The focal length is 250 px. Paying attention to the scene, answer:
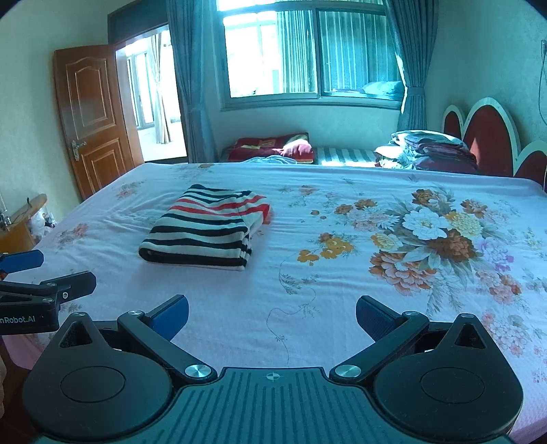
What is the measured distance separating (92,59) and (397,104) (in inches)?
115.16

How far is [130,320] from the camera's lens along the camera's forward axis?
3.10 inches

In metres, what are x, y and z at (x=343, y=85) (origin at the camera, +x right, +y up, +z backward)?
(0.630, 1.359, -1.950)

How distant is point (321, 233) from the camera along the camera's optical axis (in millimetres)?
540

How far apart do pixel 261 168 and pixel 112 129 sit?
2.22 m

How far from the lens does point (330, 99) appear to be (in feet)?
6.37

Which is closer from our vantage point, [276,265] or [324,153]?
[276,265]

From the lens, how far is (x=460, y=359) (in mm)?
51

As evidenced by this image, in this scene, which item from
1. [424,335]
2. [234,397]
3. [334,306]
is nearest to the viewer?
[234,397]

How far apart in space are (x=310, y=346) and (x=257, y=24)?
2.51 m

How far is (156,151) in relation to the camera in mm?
3486

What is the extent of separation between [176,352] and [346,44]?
8.104 ft

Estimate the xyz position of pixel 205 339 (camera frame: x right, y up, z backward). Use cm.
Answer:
(-9.7, -14.6, -33.2)

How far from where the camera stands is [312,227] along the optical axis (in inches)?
22.06

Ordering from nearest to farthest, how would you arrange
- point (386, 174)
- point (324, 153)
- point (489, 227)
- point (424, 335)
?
point (424, 335) → point (489, 227) → point (386, 174) → point (324, 153)

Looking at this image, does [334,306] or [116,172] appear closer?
[334,306]

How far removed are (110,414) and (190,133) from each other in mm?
2399

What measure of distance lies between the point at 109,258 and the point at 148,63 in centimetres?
443.1

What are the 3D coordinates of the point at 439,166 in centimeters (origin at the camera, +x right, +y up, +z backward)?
(86.3, 36.3, -109.2)

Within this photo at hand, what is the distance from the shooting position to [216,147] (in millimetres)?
2279

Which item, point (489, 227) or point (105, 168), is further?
point (105, 168)

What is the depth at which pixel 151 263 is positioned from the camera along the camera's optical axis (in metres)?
0.47

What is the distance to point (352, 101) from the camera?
191.9cm
